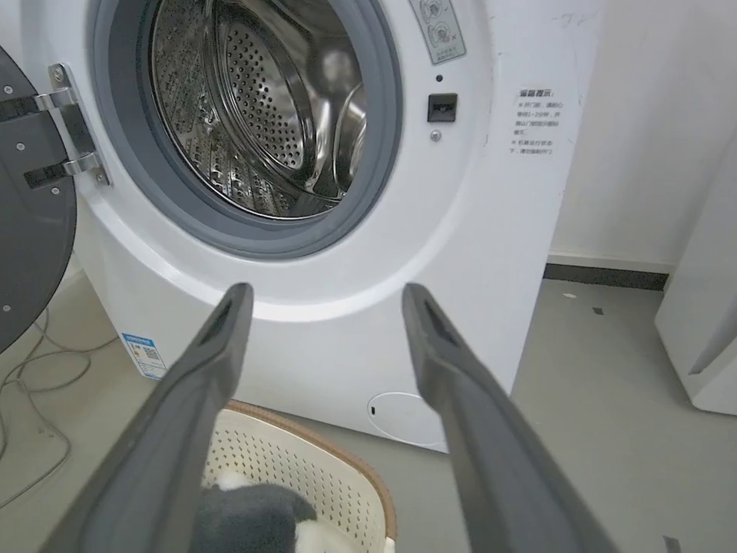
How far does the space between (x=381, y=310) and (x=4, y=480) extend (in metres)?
0.68

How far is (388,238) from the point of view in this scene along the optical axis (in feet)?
1.28

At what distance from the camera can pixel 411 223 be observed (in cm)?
37.4

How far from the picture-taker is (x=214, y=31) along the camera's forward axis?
2.092 ft

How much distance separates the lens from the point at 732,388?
1.896 feet

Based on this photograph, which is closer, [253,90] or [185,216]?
[185,216]

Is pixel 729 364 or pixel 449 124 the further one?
pixel 729 364

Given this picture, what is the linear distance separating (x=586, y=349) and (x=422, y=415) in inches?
16.32

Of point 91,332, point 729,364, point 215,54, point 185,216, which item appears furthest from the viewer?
point 91,332

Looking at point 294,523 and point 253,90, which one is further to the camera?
point 253,90

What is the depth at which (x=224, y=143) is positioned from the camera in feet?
2.25

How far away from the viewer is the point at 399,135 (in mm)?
335

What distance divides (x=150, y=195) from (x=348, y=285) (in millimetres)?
269

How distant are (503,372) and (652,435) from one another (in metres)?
0.35

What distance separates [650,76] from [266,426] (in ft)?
2.72

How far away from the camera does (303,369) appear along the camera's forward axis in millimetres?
518

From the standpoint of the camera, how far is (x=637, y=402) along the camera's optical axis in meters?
0.65

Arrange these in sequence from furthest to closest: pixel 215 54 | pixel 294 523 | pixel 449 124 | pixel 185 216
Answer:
pixel 215 54
pixel 185 216
pixel 294 523
pixel 449 124

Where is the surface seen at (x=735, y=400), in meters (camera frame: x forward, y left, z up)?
(0.589, -0.532, -0.181)

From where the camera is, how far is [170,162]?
0.47 m

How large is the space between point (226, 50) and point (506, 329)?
0.67 metres

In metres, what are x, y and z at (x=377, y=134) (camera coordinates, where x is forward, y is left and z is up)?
(0.331, -0.007, 0.125)

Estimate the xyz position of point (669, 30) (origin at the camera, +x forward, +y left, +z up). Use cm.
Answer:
(63.7, -48.6, 39.8)
